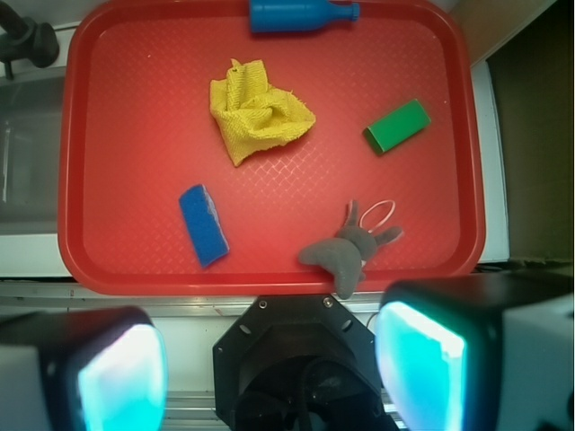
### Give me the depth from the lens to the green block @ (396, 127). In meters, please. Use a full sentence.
The distance between the lens and the green block @ (396, 127) is 0.29 meters.

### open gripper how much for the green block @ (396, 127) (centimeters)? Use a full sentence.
The real-world width of the green block @ (396, 127) is close to 3 centimeters.

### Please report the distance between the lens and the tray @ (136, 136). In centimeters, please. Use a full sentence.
The tray @ (136, 136) is at a depth of 30 centimeters.

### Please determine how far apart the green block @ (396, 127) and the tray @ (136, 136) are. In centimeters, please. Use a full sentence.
distance from the green block @ (396, 127) to the tray @ (136, 136) is roughly 26 centimeters

